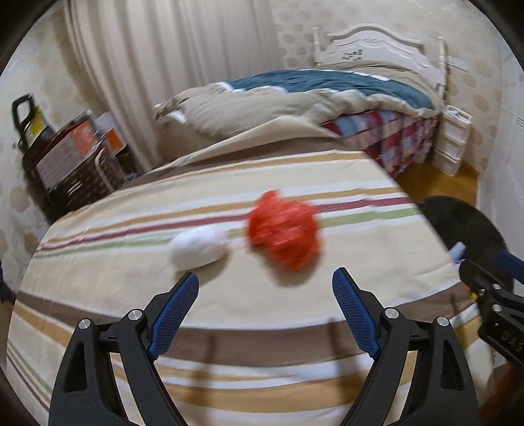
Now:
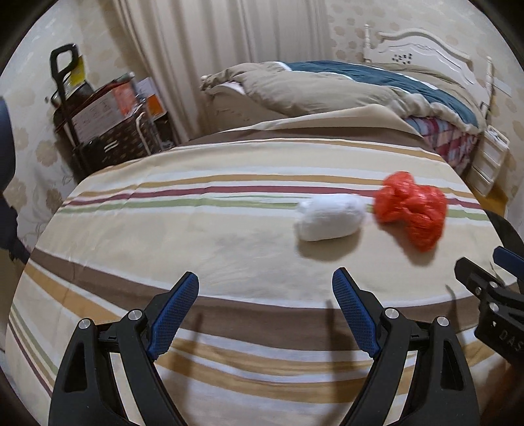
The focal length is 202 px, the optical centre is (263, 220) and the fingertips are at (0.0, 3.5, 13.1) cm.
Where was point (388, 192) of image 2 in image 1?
[251, 216]
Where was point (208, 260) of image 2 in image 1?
[120, 290]
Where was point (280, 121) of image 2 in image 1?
[192, 155]
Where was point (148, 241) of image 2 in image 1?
[89, 278]
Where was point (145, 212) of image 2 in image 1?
[89, 255]
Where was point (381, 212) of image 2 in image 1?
[249, 235]
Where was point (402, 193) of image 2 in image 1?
[263, 214]
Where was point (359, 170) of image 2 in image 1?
[249, 192]
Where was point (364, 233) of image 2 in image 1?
[233, 257]
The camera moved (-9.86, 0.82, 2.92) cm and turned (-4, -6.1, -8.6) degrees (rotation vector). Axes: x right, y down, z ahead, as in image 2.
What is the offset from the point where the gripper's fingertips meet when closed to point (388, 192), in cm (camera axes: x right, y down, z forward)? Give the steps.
In image 1: (251, 216)
Lens distortion: too large to triangulate
Estimated depth: about 14.9 cm
Right of the camera: about 10.8 cm
Down from the camera: about -2.4 cm
From the fingertips = (right, down, depth) - fingertips = (10.8, -2.4, 14.9) - (0.0, 3.5, 13.1) = (10.8, -5.9, 1.8) cm
Between the fingers? no
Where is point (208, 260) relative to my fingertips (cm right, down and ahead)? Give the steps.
In image 1: (120, 290)
Lens distortion: too large to triangulate
Estimated depth: about 15.8 cm
Right of the camera: about -4.5 cm
Down from the camera: about 3.2 cm
From the fingertips = (right, down, depth) - fingertips = (-4.5, 3.2, 15.8) - (0.0, 3.5, 13.1) = (-4.5, -0.3, 2.7) cm
Between the fingers? no
